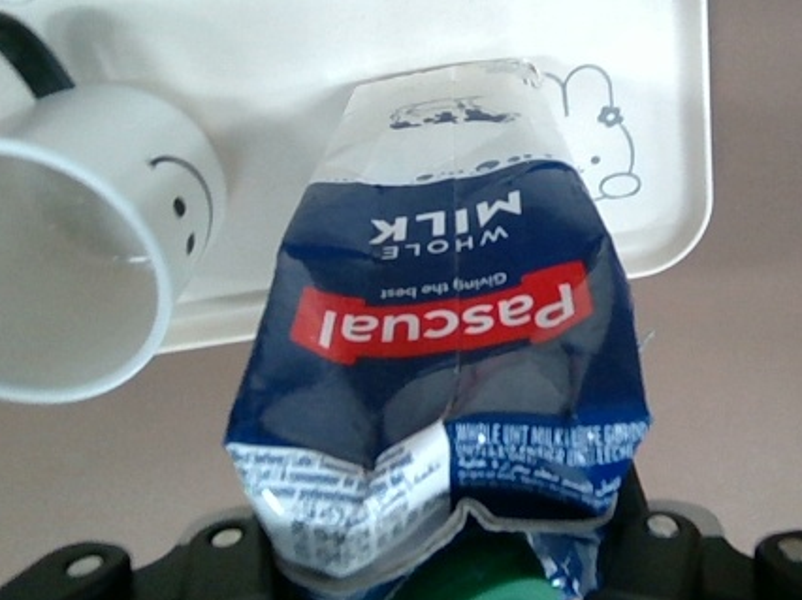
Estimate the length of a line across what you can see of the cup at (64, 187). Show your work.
Physical size ≈ 12.4 cm
Edges: (64, 70), (64, 401)
Size in the image = 401 − 70 = 331 px
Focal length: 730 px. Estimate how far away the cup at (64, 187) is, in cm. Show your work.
Distance = focal length × physical size / size in the image = 730 × 12.4 / 331 = 27.3 cm
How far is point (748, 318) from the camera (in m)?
0.360
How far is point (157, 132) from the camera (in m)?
0.267
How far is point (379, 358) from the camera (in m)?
0.112
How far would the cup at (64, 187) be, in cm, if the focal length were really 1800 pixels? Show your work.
Distance = focal length × physical size / size in the image = 1800 × 12.4 / 331 = 67.4 cm
